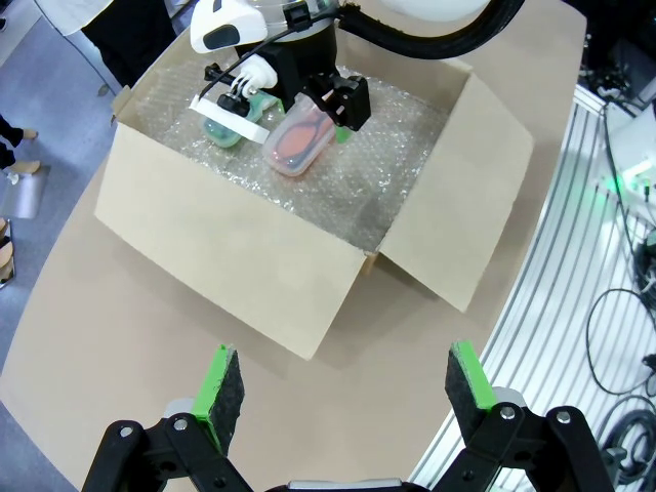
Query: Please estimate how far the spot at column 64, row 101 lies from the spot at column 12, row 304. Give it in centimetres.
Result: About 120.9cm
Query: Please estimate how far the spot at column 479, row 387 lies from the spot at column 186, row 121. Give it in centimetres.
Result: About 50.0cm
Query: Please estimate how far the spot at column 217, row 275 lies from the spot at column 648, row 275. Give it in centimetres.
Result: About 75.9cm
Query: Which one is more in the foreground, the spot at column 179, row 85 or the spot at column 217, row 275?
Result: The spot at column 217, row 275
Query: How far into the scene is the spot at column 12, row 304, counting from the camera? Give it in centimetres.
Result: About 142.4cm
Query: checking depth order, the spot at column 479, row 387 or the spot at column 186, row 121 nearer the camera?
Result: The spot at column 479, row 387
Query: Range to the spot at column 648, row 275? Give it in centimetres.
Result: About 53.1cm
